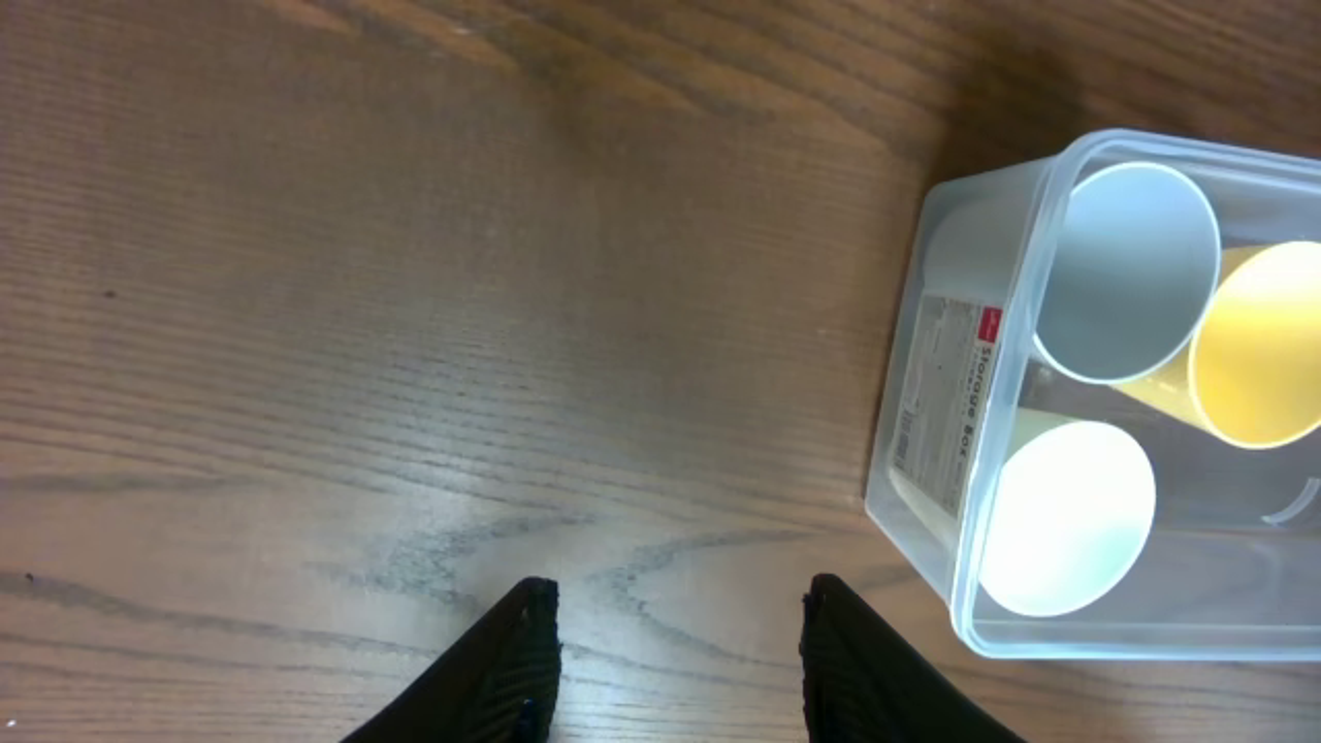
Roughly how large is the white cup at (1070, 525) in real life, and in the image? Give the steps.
Actual size: about 7.6 cm
Edges: (1052, 616), (1091, 422)
Size in pixels = sqrt((1091 - 1052)^2 + (616 - 422)^2) = 198 px
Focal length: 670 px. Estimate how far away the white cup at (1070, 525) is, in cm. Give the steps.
Distance from the camera = focal length * actual size / size in pixels = 670 * 7.6 / 198 = 25.7 cm
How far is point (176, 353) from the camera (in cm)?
25.8
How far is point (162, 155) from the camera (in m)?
0.243
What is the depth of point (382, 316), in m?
0.270
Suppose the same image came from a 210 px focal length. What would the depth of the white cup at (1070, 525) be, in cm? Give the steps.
Distance from the camera = focal length * actual size / size in pixels = 210 * 7.6 / 198 = 8.1 cm
